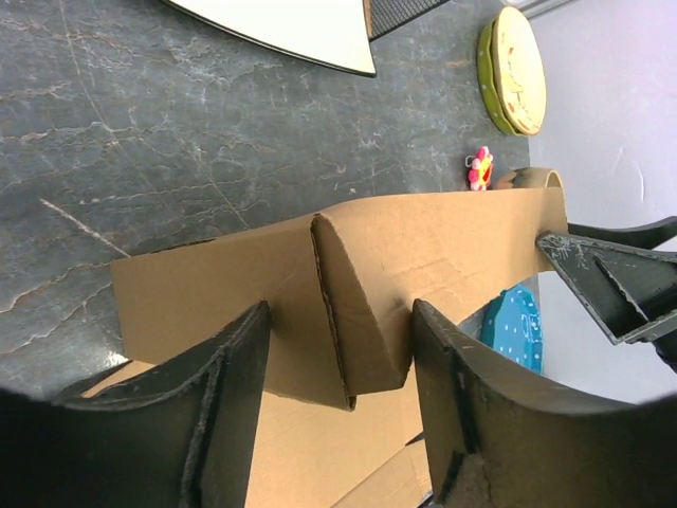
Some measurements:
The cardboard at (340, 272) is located 3.0 cm from the end effector's fingertips.
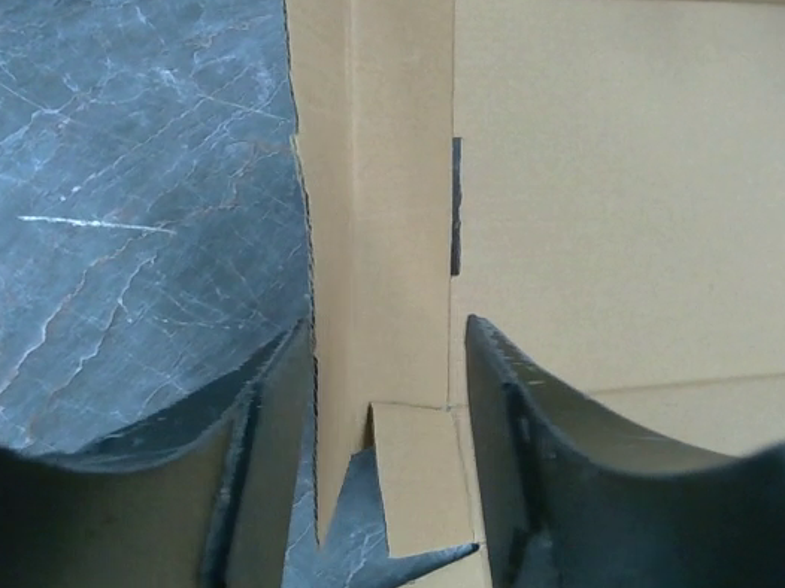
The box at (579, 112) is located 16.1 cm from the end effector's fingertips.
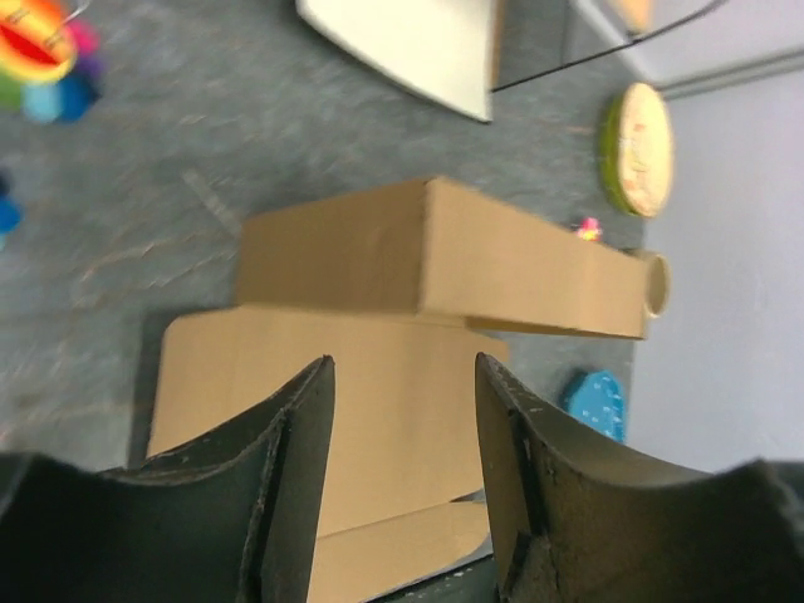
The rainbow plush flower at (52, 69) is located 24.8 cm from the end effector's fingertips.
